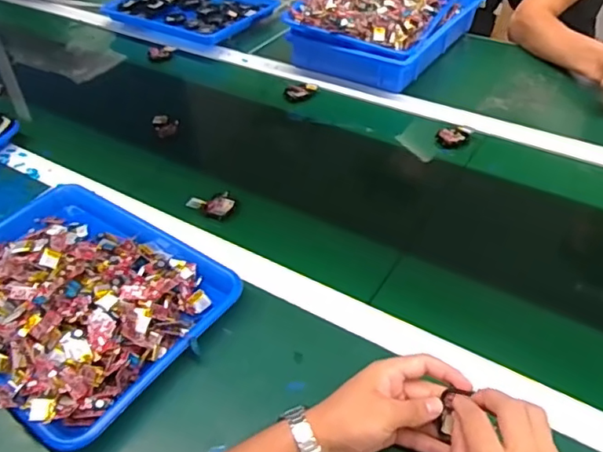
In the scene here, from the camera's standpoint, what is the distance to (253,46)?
1.108 metres

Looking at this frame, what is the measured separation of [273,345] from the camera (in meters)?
0.565

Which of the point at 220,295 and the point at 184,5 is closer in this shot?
the point at 220,295

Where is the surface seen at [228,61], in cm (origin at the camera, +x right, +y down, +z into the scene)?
(-14.0, -31.2, 104.8)

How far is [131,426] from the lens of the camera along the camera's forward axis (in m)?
0.505

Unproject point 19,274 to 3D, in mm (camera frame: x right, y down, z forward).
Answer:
(-308, 53, 589)

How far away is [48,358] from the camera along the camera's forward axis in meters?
0.521

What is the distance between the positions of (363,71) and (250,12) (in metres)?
0.329

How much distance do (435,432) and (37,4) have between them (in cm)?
131.6

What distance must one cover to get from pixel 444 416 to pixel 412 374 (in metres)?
0.043

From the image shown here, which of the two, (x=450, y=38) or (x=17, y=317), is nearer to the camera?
(x=17, y=317)

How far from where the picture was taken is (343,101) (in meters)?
0.988

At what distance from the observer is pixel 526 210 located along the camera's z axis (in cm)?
127.7

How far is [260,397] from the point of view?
1.705ft

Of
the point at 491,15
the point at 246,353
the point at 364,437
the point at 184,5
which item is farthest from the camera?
the point at 491,15

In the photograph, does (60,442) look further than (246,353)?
No

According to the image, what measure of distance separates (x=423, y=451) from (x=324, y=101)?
67.7 centimetres

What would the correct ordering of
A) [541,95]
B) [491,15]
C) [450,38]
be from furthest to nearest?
1. [491,15]
2. [450,38]
3. [541,95]

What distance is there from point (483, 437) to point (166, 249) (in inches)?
16.22

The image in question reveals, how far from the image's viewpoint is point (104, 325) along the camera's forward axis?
54.2 cm

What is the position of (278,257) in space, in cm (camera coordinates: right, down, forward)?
(-3.4, 4.6, 78.6)

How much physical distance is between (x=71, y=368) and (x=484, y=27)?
1.351 metres

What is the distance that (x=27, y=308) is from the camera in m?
0.544
